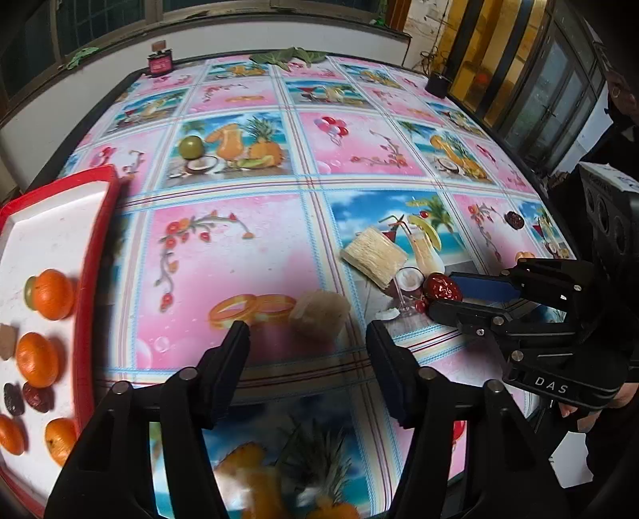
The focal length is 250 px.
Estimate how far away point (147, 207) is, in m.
0.175
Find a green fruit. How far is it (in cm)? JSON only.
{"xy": [191, 147], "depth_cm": 19.8}
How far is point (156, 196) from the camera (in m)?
0.181
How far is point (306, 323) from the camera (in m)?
0.122
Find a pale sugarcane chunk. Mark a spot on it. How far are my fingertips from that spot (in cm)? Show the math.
Where the fingertips would meet: pixel (306, 325), depth ≈ 13.1 cm
Pale sugarcane chunk: pixel (320, 315), depth ≈ 12.3 cm
Ahead = object depth - fingertip depth = 12.3 - 13.1 = -0.8 cm
Right of the fingertips ≈ 0.7 cm
Down from the fingertips ≈ -0.7 cm
Distance = sqrt(ahead^2 + right^2 + down^2) = sqrt((-0.8)^2 + 0.7^2 + (-0.7)^2) = 1.3 cm
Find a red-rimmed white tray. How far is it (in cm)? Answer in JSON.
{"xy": [96, 256], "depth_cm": 12.4}
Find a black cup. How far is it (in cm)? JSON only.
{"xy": [438, 85], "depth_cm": 42.1}
